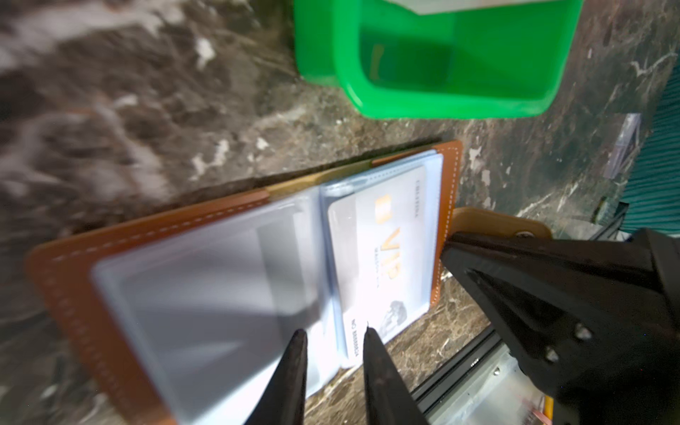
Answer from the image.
Prompt: With depth held fixed, what translation aligns the gripper with the white VIP credit card at <383, 258>, in cm? Count right and up as positive.
Response: (2.5, 1.7)

Prompt: Please say whether the tan card holder at <66, 279> lies to the right of the robot's hand. Write 1 for yes and 0 for no.
Response: 0

Prompt: Tell me whether the jaws would still fall short of the white VIP credit card at <383, 258> once pushed 5 centimetres along their axis. Write 1 for yes and 0 for no.
Response: 0

